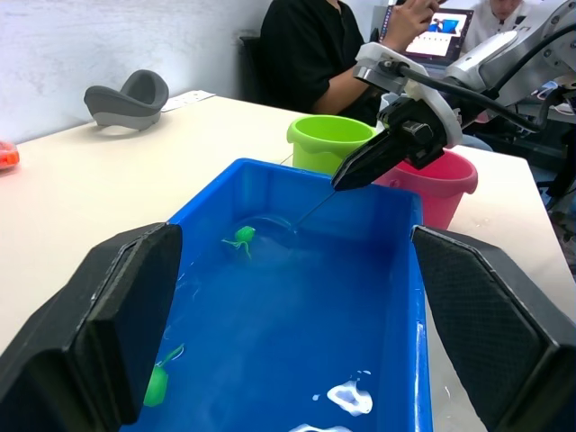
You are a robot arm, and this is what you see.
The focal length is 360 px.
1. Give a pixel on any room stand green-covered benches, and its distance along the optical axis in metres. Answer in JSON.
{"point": null, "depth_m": null}
2. How far does the camera sit from point (305, 214)? Measure in metres. Answer in JSON.
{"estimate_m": 0.353}
3. How far does the seated person seen at (324, 50) lie from the point of view of this shot? Measure in metres. Answer in JSON.
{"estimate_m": 0.965}
